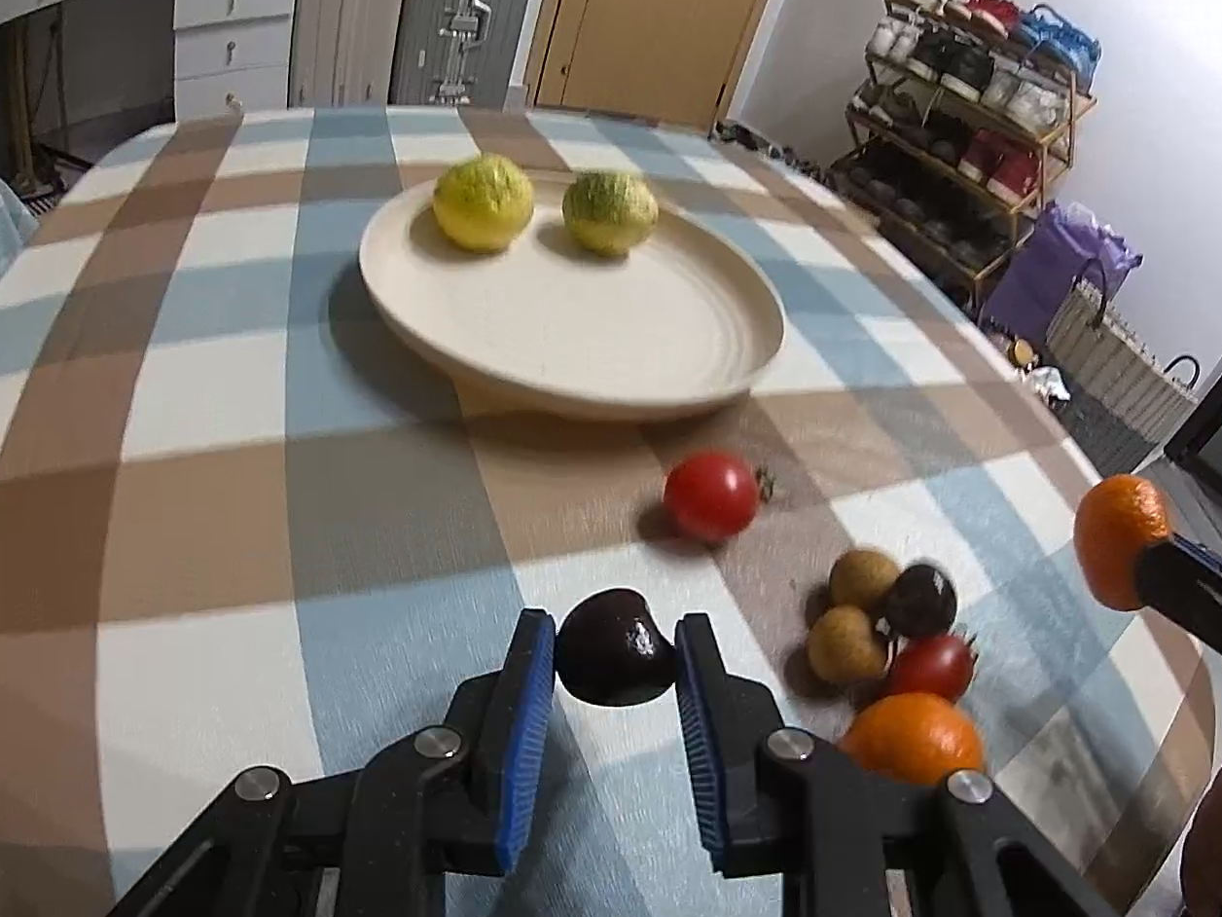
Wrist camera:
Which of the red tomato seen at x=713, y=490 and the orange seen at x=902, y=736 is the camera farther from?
the red tomato
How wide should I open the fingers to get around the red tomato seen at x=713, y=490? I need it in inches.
roughly 1.2 in
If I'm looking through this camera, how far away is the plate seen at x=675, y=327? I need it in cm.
roughly 28.3 cm
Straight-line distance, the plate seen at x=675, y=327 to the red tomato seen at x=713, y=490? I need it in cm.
roughly 12.2 cm
